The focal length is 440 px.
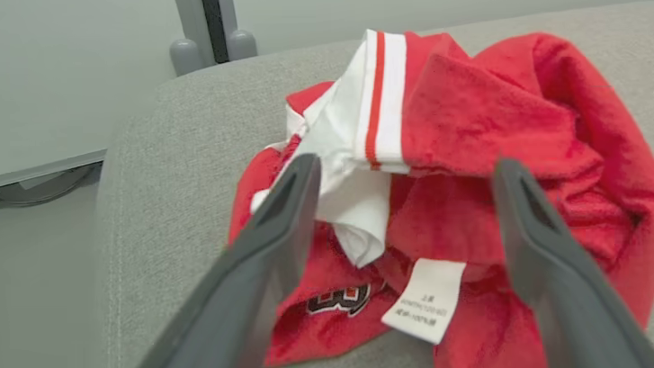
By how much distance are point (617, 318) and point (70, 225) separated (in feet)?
2.688

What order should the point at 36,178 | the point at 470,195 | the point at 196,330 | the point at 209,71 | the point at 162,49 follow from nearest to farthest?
the point at 196,330 → the point at 470,195 → the point at 209,71 → the point at 162,49 → the point at 36,178

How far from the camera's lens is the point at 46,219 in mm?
763

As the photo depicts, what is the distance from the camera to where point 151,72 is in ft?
2.242

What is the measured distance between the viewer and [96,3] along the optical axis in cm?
59.3

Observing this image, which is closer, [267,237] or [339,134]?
[267,237]

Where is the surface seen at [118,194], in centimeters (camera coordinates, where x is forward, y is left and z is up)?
(33.4, 14.2, -0.6)

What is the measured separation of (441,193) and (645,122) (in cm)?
26.3

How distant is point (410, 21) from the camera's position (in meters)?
0.757

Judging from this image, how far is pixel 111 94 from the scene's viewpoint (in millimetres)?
688

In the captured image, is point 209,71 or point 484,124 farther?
point 209,71

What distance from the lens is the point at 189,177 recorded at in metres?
0.314

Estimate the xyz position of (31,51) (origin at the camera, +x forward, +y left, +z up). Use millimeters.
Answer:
(611, 373, 170)

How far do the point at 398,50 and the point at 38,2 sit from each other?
570 mm

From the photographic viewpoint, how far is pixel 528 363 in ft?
0.496

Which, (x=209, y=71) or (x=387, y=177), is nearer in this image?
(x=387, y=177)

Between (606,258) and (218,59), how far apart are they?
2.191 feet

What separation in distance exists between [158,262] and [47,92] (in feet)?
1.643

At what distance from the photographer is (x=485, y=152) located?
0.135 m

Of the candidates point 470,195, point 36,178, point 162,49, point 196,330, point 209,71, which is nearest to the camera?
point 196,330

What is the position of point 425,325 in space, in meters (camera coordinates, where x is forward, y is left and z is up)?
(0.157, -0.035, -0.050)

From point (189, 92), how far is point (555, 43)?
12.54 inches

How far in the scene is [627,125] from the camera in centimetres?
13.1
